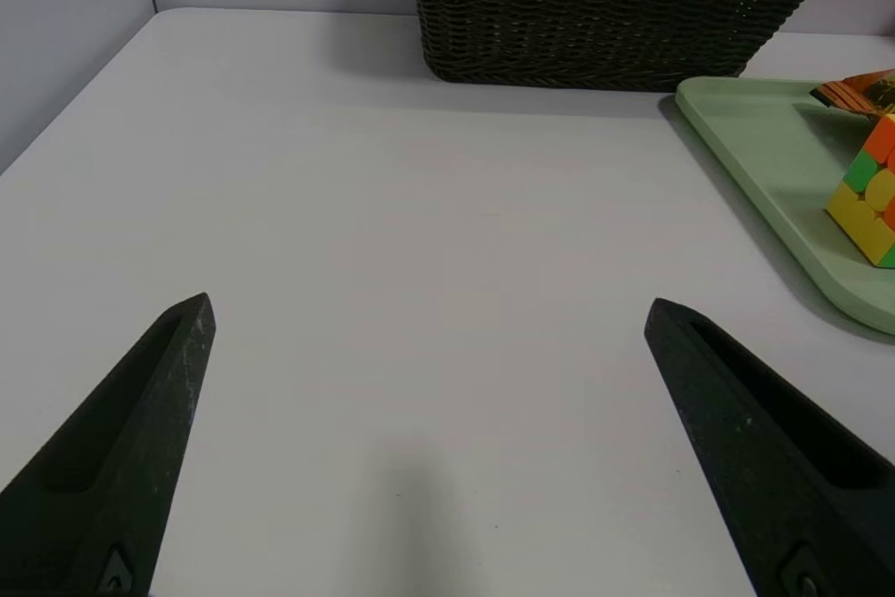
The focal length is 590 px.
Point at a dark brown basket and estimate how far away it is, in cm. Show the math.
Position in the image: (576, 44)
Opposite edges: (423, 45), (760, 45)
Apparent size = 760 − 423 = 337 px
Real size ≈ 23.7 cm
Distance = focal length × real size / apparent size = 590 × 23.7 / 337 = 41.5 cm
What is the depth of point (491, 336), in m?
0.251
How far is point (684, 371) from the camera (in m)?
0.109
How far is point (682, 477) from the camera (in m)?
0.203
